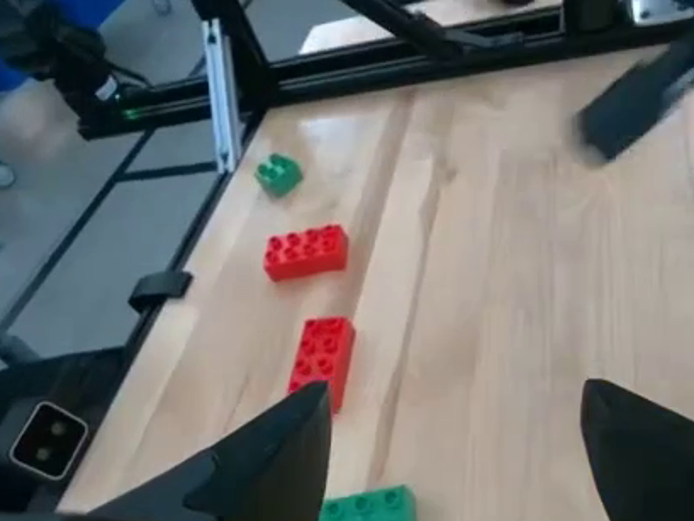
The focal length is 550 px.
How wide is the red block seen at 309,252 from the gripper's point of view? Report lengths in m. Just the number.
0.035
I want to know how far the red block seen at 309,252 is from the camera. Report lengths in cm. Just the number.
42.3
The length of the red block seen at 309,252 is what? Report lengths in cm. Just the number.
6.6
